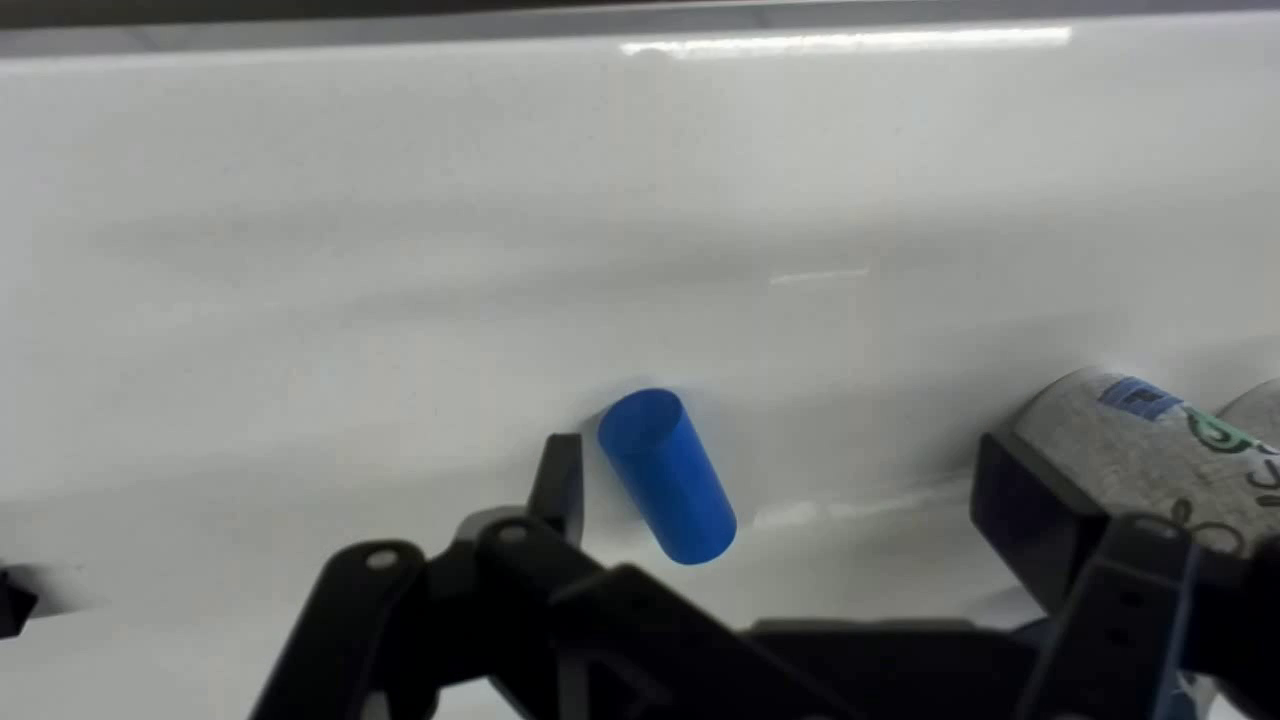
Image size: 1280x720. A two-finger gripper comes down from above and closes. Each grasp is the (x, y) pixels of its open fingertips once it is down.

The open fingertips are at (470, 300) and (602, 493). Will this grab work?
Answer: No

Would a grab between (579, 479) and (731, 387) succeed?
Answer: Yes

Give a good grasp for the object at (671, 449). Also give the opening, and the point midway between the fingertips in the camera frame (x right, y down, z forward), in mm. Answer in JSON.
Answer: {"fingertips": [[602, 487], [729, 422]], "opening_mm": 50, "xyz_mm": [7, 31, 254]}

